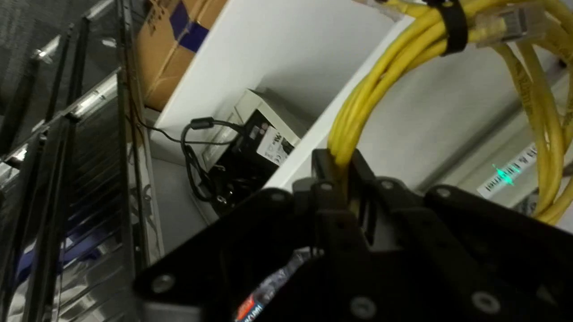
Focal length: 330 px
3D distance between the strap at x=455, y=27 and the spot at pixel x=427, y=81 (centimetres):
13.9
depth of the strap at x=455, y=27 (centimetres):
14.4
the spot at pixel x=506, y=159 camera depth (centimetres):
28.3
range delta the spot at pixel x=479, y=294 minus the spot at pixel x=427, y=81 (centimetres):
-20.4
